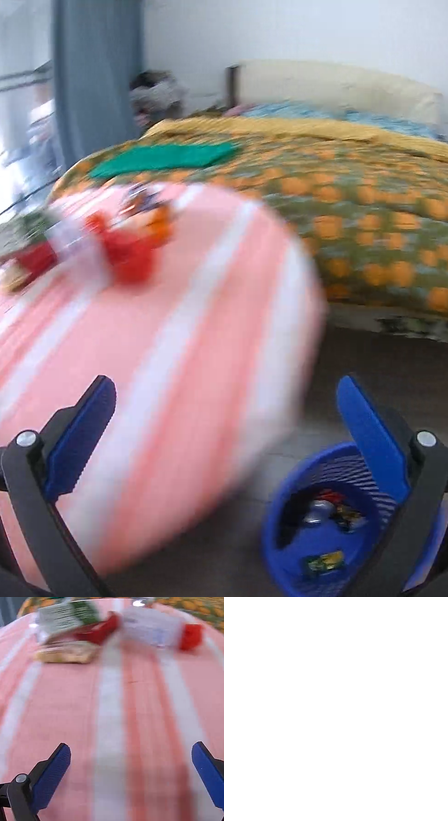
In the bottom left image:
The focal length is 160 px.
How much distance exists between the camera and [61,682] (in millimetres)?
185

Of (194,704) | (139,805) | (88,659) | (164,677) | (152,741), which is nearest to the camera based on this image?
(139,805)

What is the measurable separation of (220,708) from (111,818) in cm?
16.0

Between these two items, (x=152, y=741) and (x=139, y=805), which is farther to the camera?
(x=152, y=741)

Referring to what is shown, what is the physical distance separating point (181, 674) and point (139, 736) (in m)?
0.107

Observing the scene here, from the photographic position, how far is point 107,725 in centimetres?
14.6

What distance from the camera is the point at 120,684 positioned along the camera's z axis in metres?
0.178

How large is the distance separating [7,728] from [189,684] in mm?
218

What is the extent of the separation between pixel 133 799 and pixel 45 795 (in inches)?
2.55

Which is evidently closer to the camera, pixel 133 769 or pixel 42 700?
pixel 133 769

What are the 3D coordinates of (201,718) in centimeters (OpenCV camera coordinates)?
(9.2, 1.0, 14.6)

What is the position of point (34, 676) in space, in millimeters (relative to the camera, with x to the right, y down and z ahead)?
(-107, -43, 194)

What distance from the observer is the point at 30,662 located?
0.708 ft

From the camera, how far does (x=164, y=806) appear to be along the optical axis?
9.8 cm

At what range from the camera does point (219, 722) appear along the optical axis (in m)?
0.140

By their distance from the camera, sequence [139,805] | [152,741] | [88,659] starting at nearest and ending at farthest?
[139,805], [152,741], [88,659]

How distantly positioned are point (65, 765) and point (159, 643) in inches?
7.22

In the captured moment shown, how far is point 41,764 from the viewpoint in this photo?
0.085 m

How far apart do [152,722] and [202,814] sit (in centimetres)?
9.8

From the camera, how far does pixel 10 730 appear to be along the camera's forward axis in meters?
0.144

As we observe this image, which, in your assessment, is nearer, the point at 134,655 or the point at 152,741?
the point at 152,741

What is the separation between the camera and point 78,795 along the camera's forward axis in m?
0.108

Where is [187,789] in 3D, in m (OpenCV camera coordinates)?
(0.058, 0.066, 0.104)
